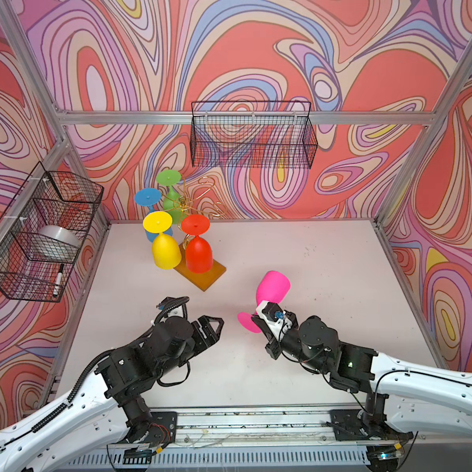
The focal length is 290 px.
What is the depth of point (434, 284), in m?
0.957
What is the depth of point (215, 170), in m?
1.104
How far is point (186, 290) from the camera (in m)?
1.014
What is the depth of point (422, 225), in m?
1.012
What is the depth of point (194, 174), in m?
1.107
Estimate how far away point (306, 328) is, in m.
0.563
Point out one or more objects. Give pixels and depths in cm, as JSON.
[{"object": "red plastic wine glass", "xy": [199, 257], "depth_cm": 85.1}, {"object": "green plastic wine glass", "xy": [172, 203], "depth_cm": 83.8}, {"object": "gold wire glass rack", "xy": [183, 205], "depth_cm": 83.8}, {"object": "blue plastic wine glass", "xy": [148, 197], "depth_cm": 82.4}, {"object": "wooden rack base board", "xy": [204, 280], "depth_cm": 102.7}, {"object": "yellow plastic wine glass", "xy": [166, 253], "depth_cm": 82.8}]
